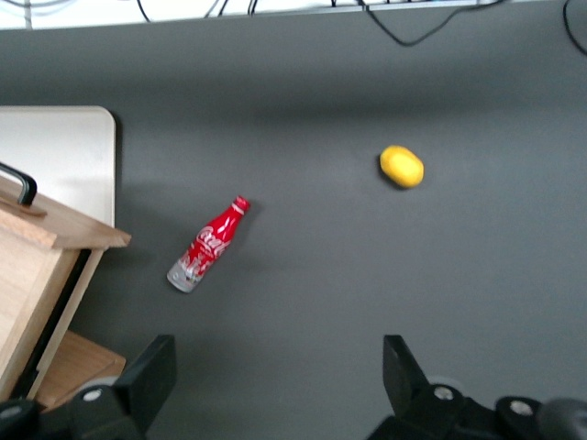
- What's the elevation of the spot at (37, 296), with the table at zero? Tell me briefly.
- The spot at (37, 296) is 27.8 cm above the table.
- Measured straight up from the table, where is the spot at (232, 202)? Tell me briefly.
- Measured up from the table, the spot at (232, 202) is at 0.0 cm.
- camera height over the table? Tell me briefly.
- The camera is 65.5 cm above the table.
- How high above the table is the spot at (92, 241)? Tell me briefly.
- Relative to the table, the height of the spot at (92, 241) is 25.0 cm.
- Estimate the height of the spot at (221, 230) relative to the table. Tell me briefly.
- Relative to the table, the height of the spot at (221, 230) is 4.0 cm.
